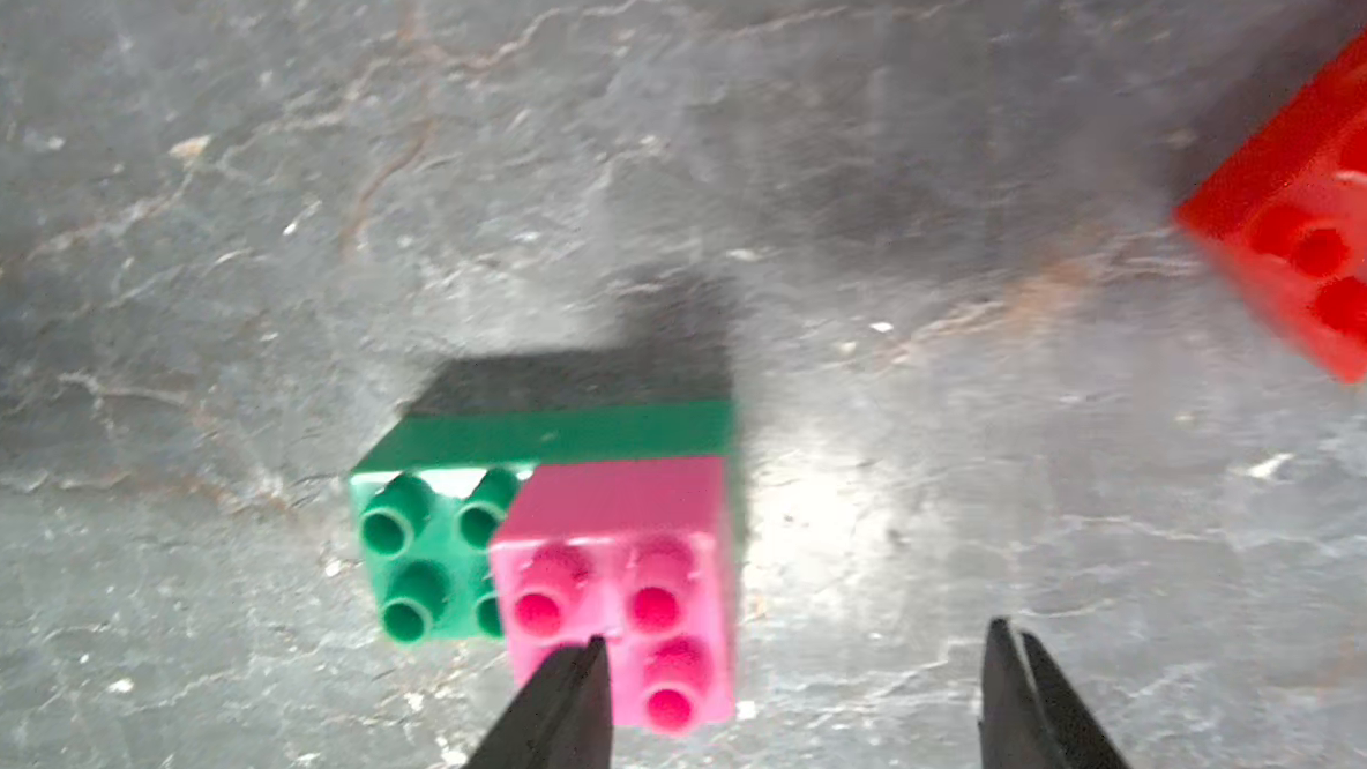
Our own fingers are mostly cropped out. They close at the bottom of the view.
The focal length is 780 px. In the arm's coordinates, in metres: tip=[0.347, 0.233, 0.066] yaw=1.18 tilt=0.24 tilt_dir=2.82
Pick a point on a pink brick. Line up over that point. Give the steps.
Pink brick: pixel (611, 547)
Where the gripper would land: (794, 481)
Offset right in the picture ≈ -0.027 m
Offset up in the picture ≈ 0.007 m (measured in the arm's xy plane; from this camera angle, the point appears below the landing spot)
Picture right, in the arm's axes = (cos(yaw), sin(yaw)) = (cos(1.18), sin(1.18)) = (0.381, 0.925)
Picture up, in the arm's axes = (-sin(yaw), cos(yaw)) = (-0.925, 0.381)
Move = offset right × picture right + offset up × picture up = -0.027 × (0.381, 0.925) + 0.007 × (-0.925, 0.381) = (-0.017, -0.022) m
Target = tip + move = (0.347, 0.233) + (-0.017, -0.022) = (0.330, 0.211) m
Distance to move = √((-0.017)² + (-0.022)²) = 0.028 m
Lined up already (within 0.02 m)? 0.028 ≥ 0.02, so no
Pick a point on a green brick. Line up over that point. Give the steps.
Green brick: pixel (434, 485)
Where the gripper would land: (794, 481)
Offset right in the picture ≈ -0.061 m
Offset up in the picture ≈ 0.007 m
Picture right, in the arm's axes = (cos(yaw), sin(yaw)) = (cos(1.18), sin(1.18)) = (0.381, 0.925)
Picture up, in the arm's axes = (-sin(yaw), cos(yaw)) = (-0.925, 0.381)
Move = offset right × picture right + offset up × picture up = -0.061 × (0.381, 0.925) + 0.007 × (-0.925, 0.381) = (-0.030, -0.054) m
Target = tip + move = (0.347, 0.233) + (-0.030, -0.054) = (0.317, 0.179) m
Distance to move = √((-0.030)² + (-0.054)²) = 0.062 m
Lined up already (within 0.02 m)? 0.062 ≥ 0.02, so no
